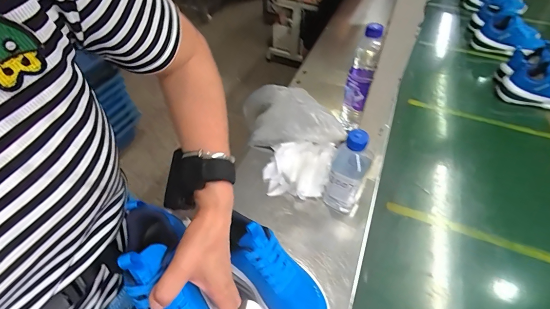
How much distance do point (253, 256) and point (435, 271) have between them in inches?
12.12

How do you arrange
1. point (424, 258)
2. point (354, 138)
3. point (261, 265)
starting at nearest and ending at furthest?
1. point (261, 265)
2. point (354, 138)
3. point (424, 258)

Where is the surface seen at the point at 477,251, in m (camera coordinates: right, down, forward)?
(0.339, 0.162, 0.528)

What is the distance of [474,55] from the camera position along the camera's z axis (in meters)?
0.972

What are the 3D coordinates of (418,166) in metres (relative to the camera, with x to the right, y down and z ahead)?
(0.320, 0.027, 0.704)

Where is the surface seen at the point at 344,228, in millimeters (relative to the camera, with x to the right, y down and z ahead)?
(119, 126, 536)

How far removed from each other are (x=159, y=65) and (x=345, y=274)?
1.278 ft

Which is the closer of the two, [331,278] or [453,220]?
[331,278]

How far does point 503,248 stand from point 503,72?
0.503 m

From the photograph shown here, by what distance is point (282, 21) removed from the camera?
187.6cm

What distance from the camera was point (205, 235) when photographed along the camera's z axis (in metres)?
0.298

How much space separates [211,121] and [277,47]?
1.771m

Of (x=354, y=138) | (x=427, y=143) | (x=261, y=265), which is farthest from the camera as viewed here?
(x=427, y=143)

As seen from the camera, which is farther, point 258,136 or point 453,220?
point 258,136

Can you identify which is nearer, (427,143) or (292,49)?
(427,143)

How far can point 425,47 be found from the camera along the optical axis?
38.91 inches

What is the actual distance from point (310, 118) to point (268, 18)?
1881mm

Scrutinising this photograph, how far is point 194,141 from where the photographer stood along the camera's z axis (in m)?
0.341

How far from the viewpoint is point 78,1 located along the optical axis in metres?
0.209

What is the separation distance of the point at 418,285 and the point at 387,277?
0.048 meters

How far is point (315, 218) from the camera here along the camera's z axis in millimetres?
554

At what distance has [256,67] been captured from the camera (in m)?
2.142

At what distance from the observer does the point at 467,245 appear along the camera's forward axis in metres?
0.537
